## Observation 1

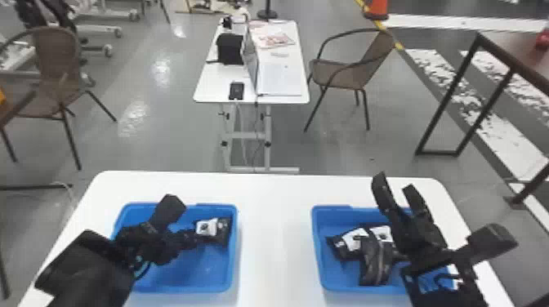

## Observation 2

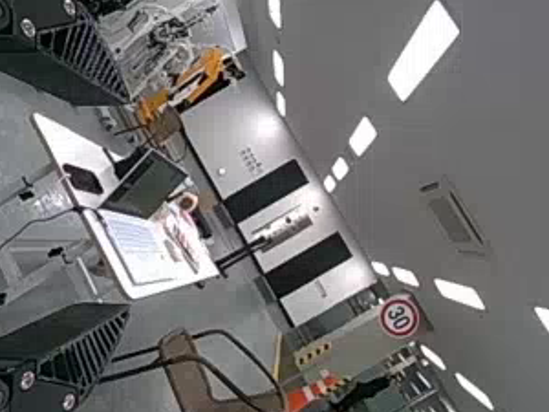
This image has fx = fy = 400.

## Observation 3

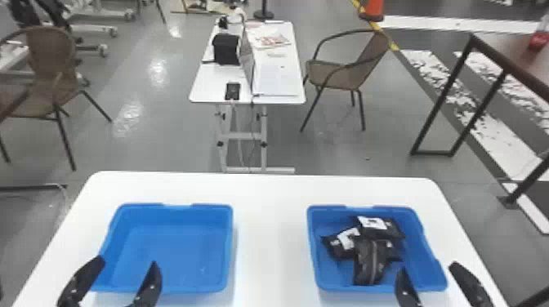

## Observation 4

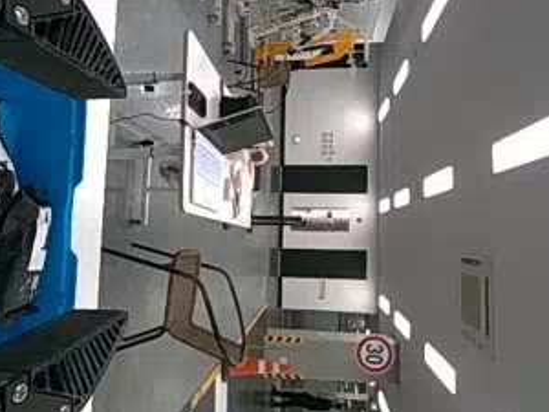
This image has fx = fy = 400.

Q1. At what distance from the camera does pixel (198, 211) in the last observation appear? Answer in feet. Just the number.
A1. 4.4

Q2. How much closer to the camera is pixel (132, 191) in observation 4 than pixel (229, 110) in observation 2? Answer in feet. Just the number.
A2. 21.6

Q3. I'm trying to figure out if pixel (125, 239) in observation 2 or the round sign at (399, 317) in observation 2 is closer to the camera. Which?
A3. pixel (125, 239) in observation 2

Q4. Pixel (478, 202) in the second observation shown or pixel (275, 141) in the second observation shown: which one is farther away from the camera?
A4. pixel (275, 141) in the second observation shown

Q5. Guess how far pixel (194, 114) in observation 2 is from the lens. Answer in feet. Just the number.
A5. 29.2

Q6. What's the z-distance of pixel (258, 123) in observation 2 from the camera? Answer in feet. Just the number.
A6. 29.8

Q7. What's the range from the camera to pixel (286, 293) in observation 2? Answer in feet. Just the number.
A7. 32.3

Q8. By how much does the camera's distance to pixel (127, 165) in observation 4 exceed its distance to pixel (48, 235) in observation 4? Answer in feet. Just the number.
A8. 6.1

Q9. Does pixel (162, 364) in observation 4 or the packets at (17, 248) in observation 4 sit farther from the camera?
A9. pixel (162, 364) in observation 4

